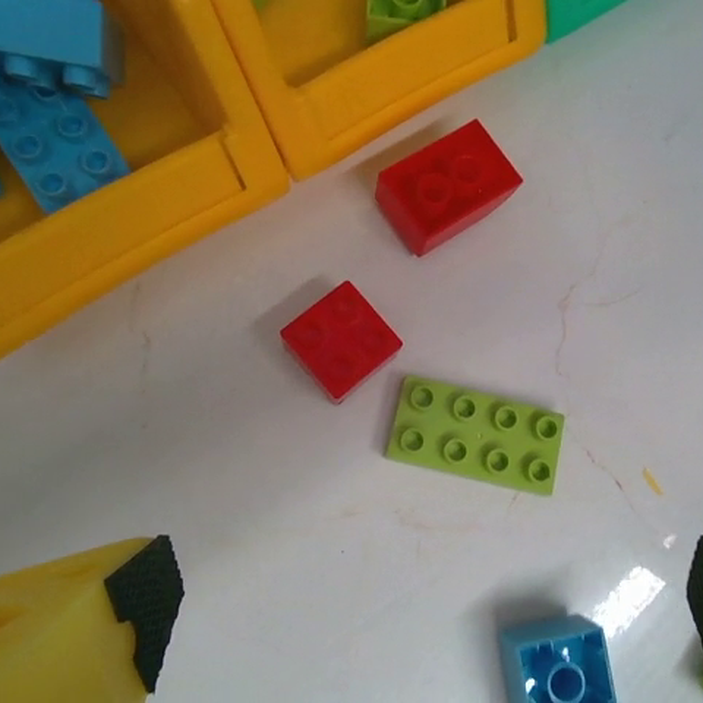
To place a caption next to the blue brick @ (x=555, y=675) inside the gap between the blue brick @ (x=555, y=675) and the gripper, should it sit to the left or right of the blue brick @ (x=555, y=675)?
left
To make space for a caption beside the blue brick @ (x=555, y=675), away from the small red brick @ (x=343, y=341), should the image be padded on the right or left edge?
right
If x increases rightward in the image, is the image x of the small red brick @ (x=343, y=341) minus the image x of the larger red brick @ (x=450, y=182) negative or positive?
negative
Suppose the picture is drawn on a screen starting at its top row. Which shows up first, the small red brick @ (x=343, y=341) or the blue brick @ (x=555, y=675)?
the small red brick
